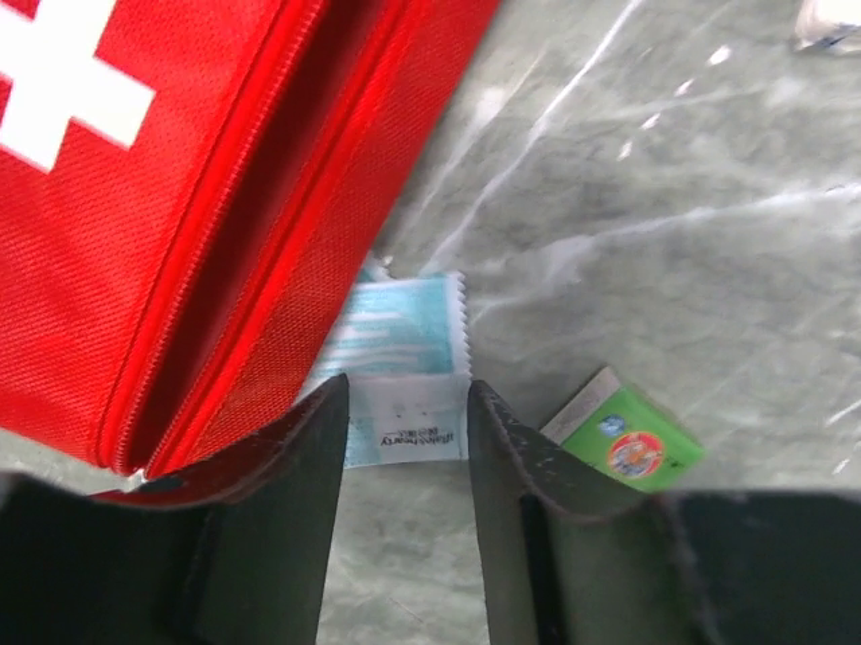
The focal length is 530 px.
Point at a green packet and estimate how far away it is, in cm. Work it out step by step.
Position in the image: (608, 426)
Opposite edges: (574, 399), (674, 480)
Size in pixels = √((674 − 574)² + (480 − 399)²) = 129 px
Physical size ≈ 3.6 cm
Distance from the camera = focal length × physical size / size in pixels = 530 × 3.6 / 129 = 14.8 cm
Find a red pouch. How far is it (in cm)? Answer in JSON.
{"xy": [207, 157], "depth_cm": 10.1}
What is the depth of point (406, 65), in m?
0.101
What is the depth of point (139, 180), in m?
0.103
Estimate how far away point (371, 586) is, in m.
0.182
